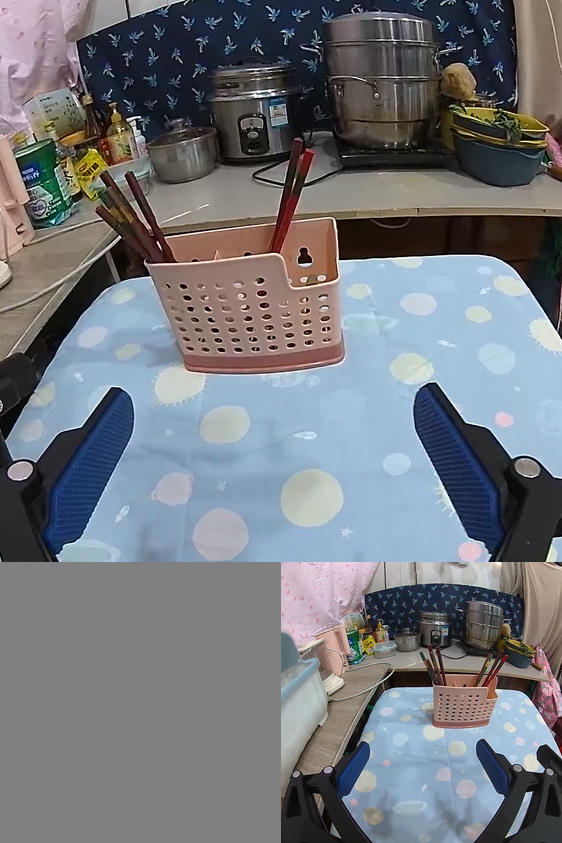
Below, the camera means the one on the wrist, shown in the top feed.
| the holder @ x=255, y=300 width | 18 cm |
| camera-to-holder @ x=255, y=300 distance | 36 cm |
